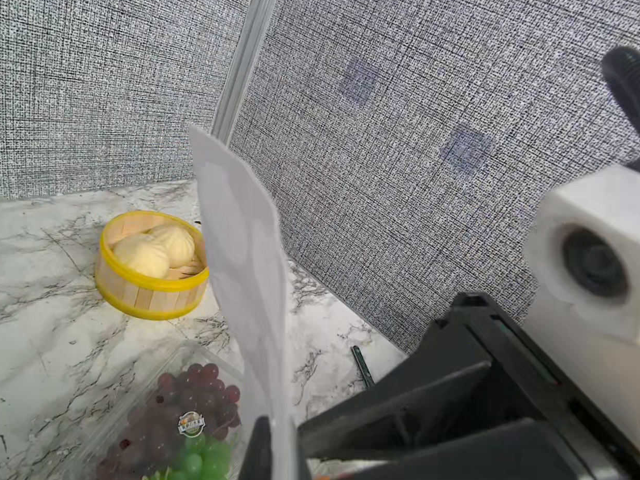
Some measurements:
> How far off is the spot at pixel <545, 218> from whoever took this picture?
It's about 110 mm away.
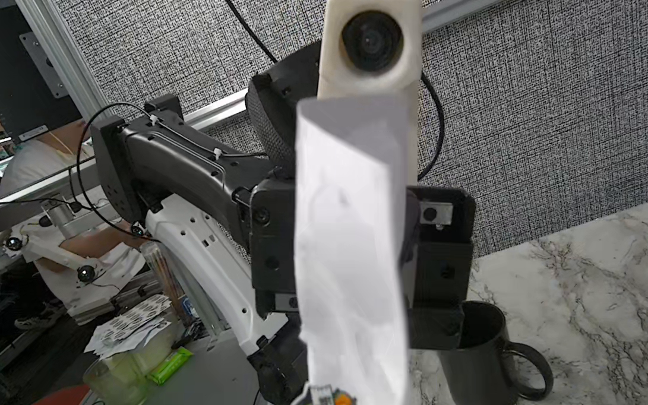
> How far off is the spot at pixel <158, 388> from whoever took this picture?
It's about 786 mm away.
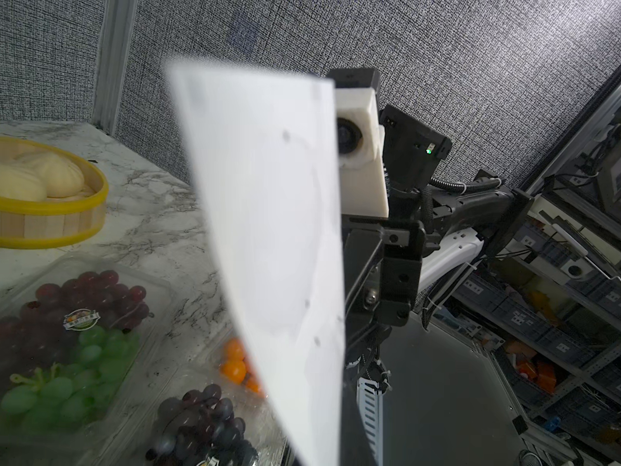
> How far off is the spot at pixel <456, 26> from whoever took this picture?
It's about 521 mm away.
